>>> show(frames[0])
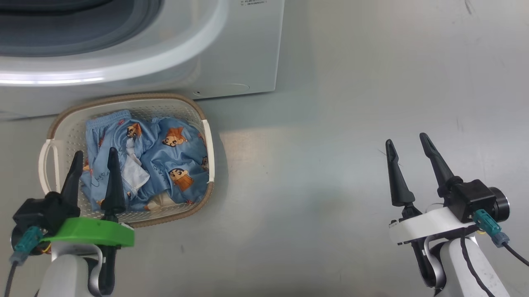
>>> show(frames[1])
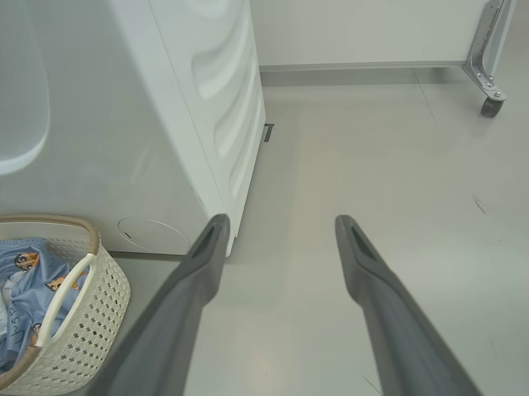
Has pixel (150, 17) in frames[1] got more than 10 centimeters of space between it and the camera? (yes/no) yes
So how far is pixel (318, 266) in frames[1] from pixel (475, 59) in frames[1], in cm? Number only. 75.0
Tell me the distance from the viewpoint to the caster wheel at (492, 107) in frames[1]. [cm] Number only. 65.5
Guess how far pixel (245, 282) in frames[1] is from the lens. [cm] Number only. 44.1
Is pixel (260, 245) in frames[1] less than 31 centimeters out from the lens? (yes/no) no
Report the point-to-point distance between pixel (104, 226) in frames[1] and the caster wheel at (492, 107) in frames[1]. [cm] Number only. 88.7
